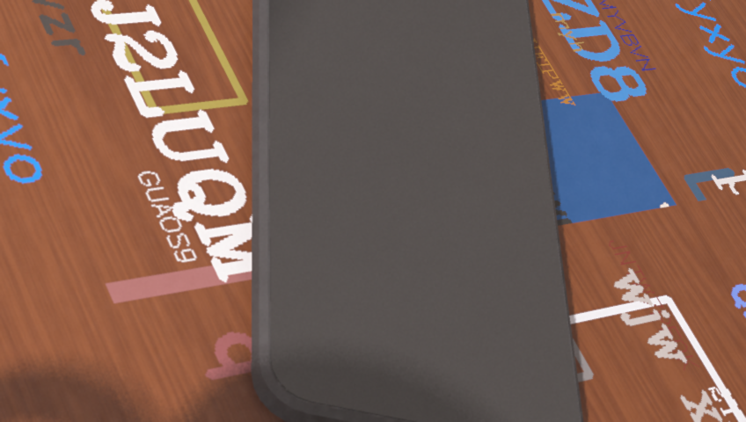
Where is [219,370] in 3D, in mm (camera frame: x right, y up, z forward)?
(-33, -34, 394)

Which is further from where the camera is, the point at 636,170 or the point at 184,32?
the point at 636,170

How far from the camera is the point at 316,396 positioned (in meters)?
0.389

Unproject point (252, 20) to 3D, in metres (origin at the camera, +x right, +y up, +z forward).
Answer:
(-0.030, 0.048, 0.461)

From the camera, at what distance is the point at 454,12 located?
484 millimetres

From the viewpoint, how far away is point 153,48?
444 mm

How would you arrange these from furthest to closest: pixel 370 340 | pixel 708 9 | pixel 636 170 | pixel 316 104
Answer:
1. pixel 708 9
2. pixel 636 170
3. pixel 316 104
4. pixel 370 340

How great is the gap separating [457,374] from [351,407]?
2.9 centimetres

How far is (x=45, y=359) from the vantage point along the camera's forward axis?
0.378m

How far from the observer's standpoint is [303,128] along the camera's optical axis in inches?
17.16

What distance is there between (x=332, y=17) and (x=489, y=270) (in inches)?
3.14

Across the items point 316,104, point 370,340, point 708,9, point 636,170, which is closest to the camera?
point 370,340

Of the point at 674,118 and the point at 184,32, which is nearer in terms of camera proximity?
the point at 184,32

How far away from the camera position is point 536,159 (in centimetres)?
46.1

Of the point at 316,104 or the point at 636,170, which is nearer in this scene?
the point at 316,104

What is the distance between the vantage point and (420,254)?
0.426 meters

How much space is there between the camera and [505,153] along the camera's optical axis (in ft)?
1.503

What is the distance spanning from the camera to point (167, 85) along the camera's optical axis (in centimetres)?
43.9

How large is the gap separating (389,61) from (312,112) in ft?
0.103

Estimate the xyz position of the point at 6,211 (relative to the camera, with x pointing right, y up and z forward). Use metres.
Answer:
(-0.079, 0.000, 0.397)

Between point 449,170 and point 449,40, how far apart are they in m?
0.045

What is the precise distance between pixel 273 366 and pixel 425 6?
0.130 meters

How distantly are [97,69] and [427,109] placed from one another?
0.082m
